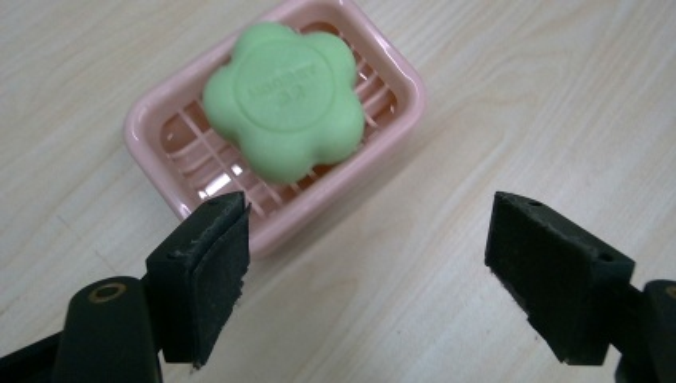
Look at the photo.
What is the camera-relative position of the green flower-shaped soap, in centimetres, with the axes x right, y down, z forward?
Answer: (-2.1, -3.2, 13.0)
